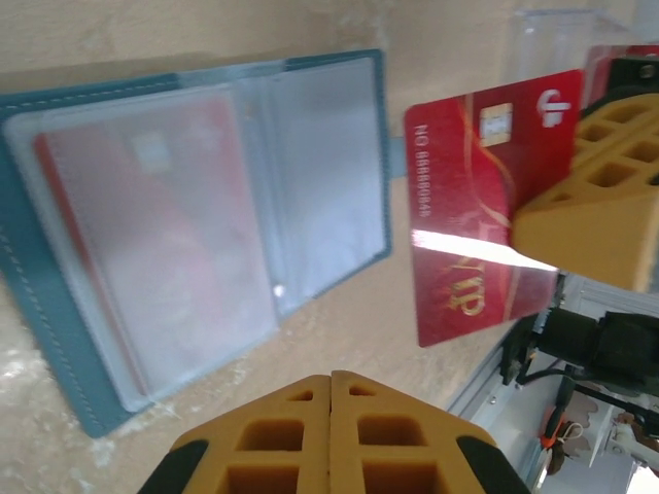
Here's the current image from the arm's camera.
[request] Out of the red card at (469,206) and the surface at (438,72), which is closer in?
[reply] Should be the red card at (469,206).
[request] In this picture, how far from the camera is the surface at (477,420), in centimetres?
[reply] The depth is 45.3 centimetres.
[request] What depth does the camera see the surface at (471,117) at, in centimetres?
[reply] That's 10.6 centimetres.
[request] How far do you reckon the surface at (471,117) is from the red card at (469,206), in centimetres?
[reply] Best guess: 2.6 centimetres.
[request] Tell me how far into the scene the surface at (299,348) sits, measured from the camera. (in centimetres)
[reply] The depth is 19.7 centimetres.
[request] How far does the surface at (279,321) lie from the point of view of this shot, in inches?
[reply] The surface at (279,321) sits about 7.1 inches away.
